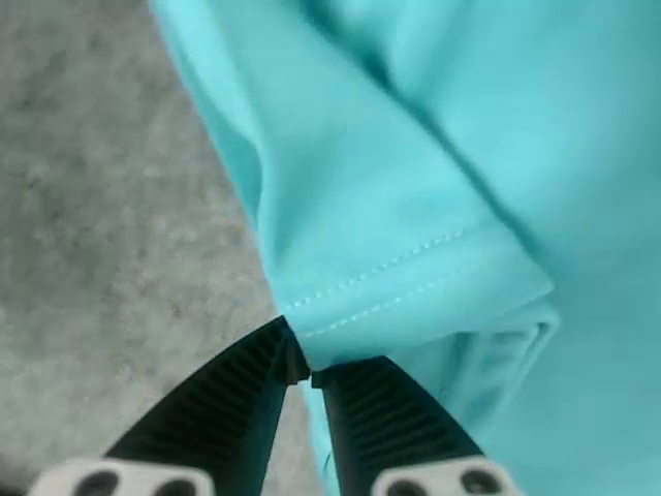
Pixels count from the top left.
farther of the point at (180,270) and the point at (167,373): The point at (167,373).
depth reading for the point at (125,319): 15.2 cm.
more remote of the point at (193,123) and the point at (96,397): The point at (96,397).
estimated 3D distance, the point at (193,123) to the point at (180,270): 4.6 cm.
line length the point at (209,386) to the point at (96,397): 10.4 cm.
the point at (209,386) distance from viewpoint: 9.7 cm.
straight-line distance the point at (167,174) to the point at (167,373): 7.7 cm.
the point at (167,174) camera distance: 12.3 cm.
